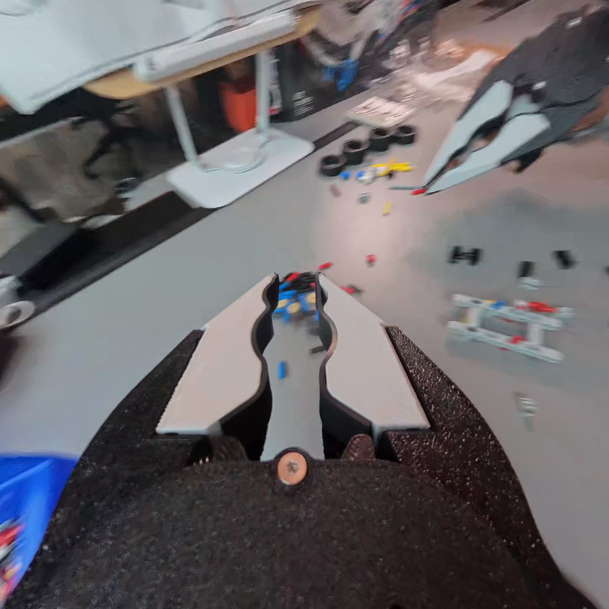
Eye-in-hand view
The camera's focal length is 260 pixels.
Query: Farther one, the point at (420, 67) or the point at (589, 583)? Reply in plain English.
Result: That would be the point at (420, 67).
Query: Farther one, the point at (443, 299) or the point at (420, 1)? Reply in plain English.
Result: That would be the point at (420, 1).
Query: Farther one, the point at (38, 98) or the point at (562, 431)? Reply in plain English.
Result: That would be the point at (38, 98).
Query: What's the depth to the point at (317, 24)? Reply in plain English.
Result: Approximately 43.5 centimetres.
